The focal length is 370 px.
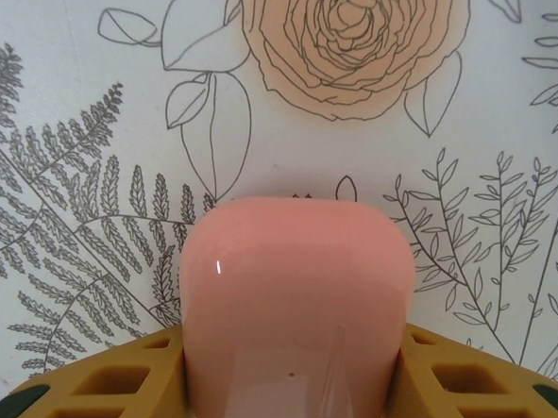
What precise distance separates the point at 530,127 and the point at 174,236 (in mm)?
78

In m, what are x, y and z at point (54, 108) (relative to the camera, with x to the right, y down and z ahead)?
(-0.043, -0.019, 0.072)

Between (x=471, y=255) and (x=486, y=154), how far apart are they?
24mm

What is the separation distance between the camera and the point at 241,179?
0.255 feet

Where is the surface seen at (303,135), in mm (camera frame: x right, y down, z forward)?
(5, -15, 74)

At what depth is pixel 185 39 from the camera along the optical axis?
0.067 meters

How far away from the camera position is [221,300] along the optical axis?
6.5 cm

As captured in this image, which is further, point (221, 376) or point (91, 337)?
point (91, 337)

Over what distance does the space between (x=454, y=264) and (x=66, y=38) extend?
0.306 ft

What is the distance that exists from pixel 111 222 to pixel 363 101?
0.059 meters

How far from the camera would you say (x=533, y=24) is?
67 mm

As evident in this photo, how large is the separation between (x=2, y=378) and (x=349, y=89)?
0.372 ft

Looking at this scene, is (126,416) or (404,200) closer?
(126,416)

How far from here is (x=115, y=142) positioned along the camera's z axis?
0.074m

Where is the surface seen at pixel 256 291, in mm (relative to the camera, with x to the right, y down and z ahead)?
(-4, 14, 64)

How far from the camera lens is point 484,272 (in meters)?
0.088

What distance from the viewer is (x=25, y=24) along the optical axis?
0.216 ft

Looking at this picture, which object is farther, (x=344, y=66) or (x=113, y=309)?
(x=113, y=309)

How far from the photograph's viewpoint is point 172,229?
82 mm

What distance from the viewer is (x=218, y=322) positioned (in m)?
0.067

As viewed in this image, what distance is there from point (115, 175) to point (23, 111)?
0.066ft
